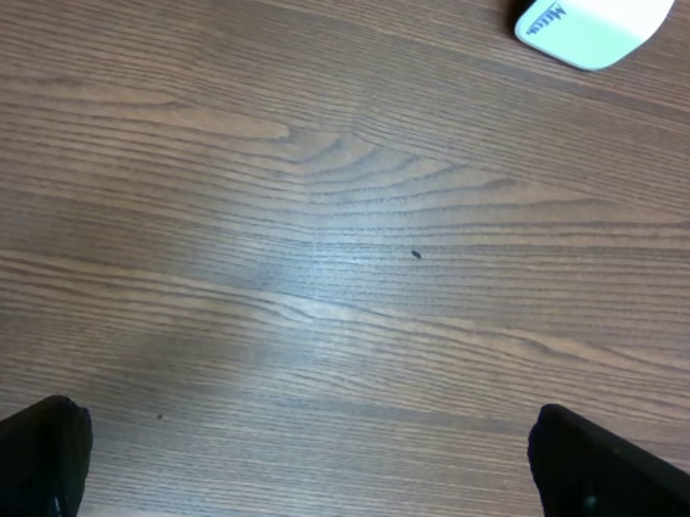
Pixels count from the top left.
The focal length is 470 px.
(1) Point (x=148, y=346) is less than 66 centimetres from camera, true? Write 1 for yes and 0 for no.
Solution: 1
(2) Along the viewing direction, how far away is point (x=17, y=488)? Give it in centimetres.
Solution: That's 7.2 centimetres.
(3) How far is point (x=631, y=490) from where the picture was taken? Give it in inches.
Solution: Approximately 2.8 inches.
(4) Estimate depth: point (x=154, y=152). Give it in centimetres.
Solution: Point (x=154, y=152) sits about 31.6 centimetres away.
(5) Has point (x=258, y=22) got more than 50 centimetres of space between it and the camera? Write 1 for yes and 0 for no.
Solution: 0
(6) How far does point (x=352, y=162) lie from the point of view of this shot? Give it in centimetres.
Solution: It's about 35.3 centimetres away.
